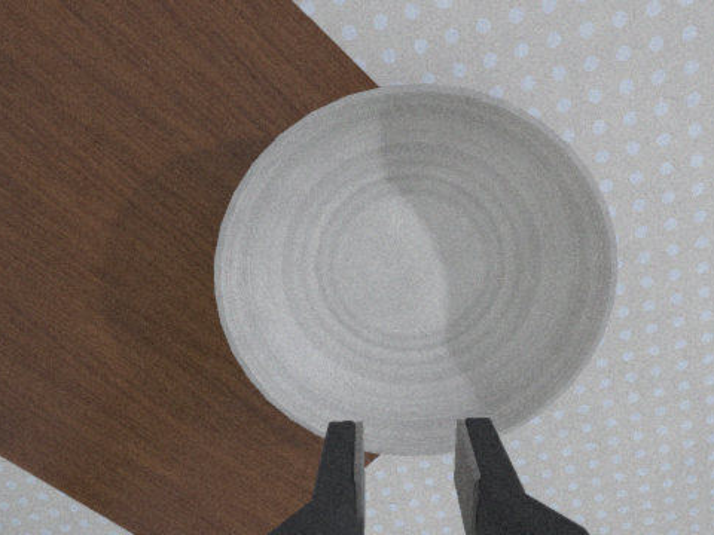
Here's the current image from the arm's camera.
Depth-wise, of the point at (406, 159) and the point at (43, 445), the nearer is the point at (406, 159).
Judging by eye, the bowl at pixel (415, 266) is 26 cm from the camera.
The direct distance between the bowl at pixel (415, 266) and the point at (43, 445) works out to 27 cm.
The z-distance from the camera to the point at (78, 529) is 35 cm.
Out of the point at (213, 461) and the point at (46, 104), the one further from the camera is the point at (213, 461).
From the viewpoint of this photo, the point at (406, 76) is 23 cm away.
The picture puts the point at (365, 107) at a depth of 20 cm.
